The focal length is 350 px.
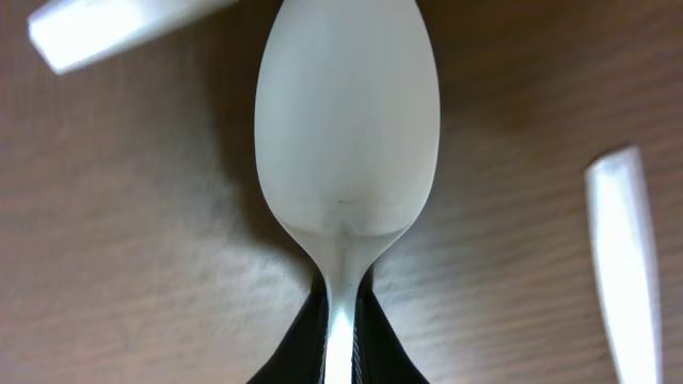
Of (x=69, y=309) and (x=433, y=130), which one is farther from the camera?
(x=69, y=309)

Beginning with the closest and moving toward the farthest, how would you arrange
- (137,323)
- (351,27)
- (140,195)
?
(351,27) < (140,195) < (137,323)

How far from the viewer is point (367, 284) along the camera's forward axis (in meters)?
0.092

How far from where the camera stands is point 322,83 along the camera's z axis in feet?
0.211

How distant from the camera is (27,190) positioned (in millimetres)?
82

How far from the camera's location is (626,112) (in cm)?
7.0

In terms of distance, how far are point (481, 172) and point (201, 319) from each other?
0.284 ft

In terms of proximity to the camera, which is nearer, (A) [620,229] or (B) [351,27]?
(B) [351,27]

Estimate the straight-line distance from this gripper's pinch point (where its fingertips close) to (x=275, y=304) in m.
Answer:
0.018

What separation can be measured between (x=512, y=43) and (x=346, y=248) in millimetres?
55

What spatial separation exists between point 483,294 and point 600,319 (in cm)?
3.6

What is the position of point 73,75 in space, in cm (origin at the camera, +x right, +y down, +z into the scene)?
(-5.3, -2.3, 6.9)

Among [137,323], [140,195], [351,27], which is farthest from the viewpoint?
[137,323]

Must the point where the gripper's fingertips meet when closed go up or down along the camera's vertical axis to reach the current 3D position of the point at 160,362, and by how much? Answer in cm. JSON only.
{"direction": "down", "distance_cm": 2.0}

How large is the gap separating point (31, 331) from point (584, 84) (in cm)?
16.0

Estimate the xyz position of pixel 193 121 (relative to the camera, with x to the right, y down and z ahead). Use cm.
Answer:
(-3.0, -1.5, 7.3)

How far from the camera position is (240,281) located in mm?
93

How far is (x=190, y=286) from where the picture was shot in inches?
3.73

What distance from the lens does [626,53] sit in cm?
6.5

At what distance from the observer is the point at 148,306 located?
9.9 centimetres

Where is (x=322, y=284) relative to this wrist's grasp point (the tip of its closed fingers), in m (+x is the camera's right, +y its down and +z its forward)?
(-0.004, -0.010, -0.003)

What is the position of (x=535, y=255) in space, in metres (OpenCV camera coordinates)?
(0.050, 0.016, 0.087)

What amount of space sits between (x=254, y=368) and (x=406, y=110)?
0.094 metres

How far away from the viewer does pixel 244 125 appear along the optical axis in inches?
2.87

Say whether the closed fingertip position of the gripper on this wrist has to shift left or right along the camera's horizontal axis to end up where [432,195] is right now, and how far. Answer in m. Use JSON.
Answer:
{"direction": "right", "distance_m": 0.022}

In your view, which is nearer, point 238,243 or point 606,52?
point 606,52
